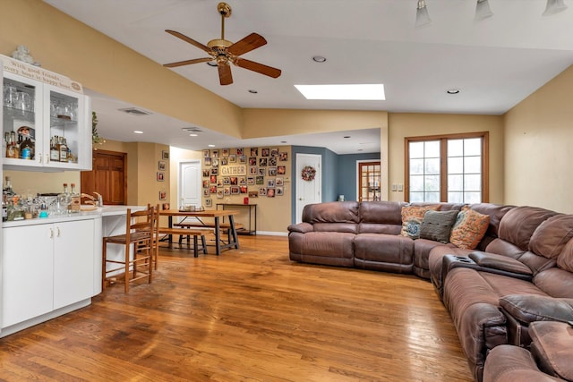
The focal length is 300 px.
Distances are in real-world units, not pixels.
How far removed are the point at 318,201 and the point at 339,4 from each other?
223 inches

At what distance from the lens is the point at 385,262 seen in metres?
3.98

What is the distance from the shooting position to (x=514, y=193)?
4.58 metres

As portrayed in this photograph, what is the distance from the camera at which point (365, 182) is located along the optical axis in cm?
941

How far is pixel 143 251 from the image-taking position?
546 centimetres

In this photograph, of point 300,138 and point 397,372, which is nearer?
point 397,372

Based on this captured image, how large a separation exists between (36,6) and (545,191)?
19.2 feet

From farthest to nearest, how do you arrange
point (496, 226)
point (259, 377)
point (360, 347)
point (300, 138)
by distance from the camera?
point (300, 138)
point (496, 226)
point (360, 347)
point (259, 377)

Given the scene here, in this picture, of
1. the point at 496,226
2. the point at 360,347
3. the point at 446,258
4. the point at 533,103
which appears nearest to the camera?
the point at 360,347

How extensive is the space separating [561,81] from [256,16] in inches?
132

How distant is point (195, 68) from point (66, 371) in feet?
12.4

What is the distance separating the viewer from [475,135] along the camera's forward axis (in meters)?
5.23

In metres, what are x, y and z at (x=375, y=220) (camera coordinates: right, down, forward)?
(1.40, 0.47, 4.65)

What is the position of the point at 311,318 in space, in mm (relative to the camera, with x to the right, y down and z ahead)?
(212, 1100, 2539)

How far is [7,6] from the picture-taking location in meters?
2.60

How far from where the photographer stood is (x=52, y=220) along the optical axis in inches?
97.9

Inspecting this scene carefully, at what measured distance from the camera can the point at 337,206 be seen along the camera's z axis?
16.2ft

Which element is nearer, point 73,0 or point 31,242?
point 31,242

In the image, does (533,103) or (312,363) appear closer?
(312,363)

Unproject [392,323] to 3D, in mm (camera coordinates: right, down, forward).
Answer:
(879, 1097, 2447)

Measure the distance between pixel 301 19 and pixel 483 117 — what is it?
4.10m

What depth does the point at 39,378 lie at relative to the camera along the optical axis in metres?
1.73

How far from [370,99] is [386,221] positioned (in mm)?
2046
